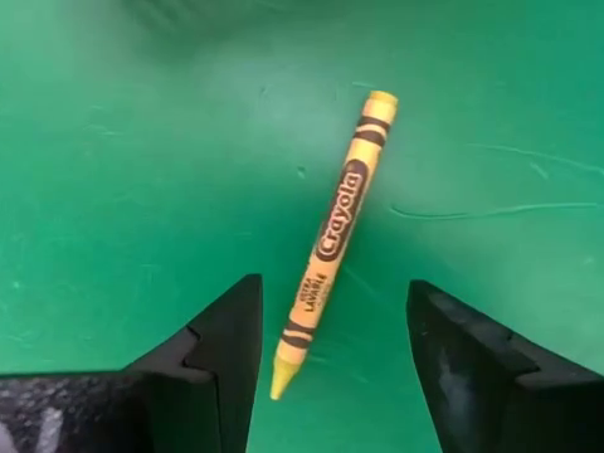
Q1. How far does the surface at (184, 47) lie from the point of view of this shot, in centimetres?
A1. 11.9

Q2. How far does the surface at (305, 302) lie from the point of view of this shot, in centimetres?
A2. 11.5

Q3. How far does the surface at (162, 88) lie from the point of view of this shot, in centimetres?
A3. 12.0

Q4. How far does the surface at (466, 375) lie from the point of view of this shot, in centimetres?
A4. 7.6

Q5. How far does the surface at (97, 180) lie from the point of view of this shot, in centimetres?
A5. 12.2

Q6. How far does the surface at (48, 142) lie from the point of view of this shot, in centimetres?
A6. 12.3

